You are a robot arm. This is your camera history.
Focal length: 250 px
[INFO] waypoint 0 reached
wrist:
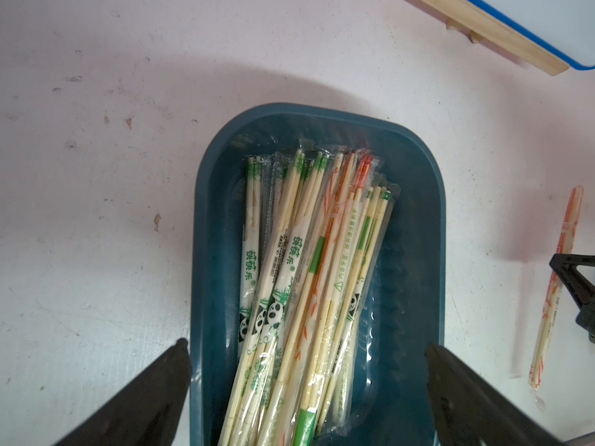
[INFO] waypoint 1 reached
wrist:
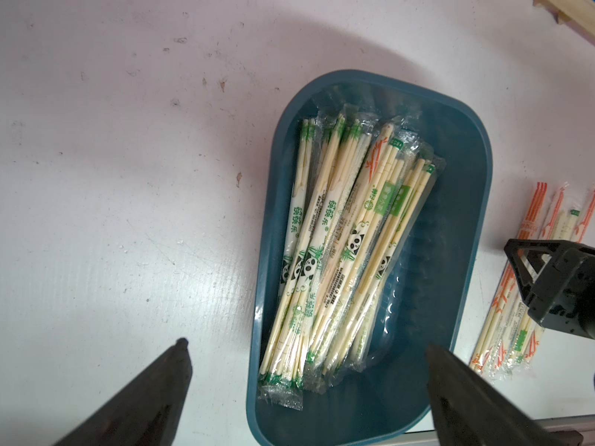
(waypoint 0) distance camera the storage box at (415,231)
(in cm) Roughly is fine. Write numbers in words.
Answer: Nineteen centimetres
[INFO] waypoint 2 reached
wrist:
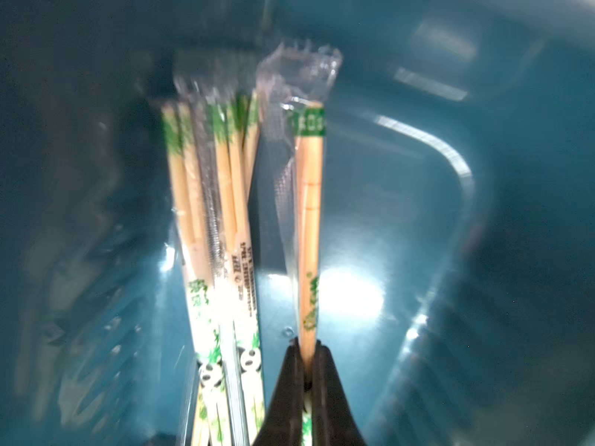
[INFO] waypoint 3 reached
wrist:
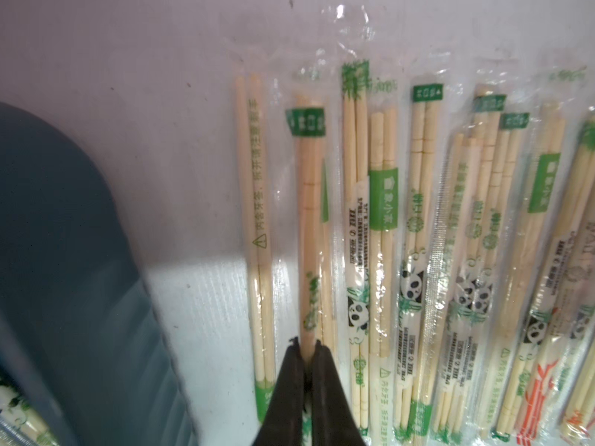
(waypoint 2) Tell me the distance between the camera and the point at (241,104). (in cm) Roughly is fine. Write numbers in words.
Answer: Nine centimetres
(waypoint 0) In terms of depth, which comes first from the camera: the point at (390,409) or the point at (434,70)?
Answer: The point at (390,409)
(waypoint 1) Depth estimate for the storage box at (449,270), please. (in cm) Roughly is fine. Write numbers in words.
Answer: Twenty-one centimetres
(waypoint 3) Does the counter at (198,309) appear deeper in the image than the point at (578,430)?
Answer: No
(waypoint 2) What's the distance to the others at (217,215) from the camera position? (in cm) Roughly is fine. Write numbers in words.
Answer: Ten centimetres
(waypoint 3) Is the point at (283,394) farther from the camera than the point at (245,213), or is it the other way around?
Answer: The point at (245,213)
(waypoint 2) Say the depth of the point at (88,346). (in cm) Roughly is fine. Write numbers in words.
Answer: Ten centimetres
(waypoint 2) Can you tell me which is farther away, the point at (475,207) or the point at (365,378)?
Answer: The point at (365,378)
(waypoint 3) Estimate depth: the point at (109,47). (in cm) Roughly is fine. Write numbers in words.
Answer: Nine centimetres
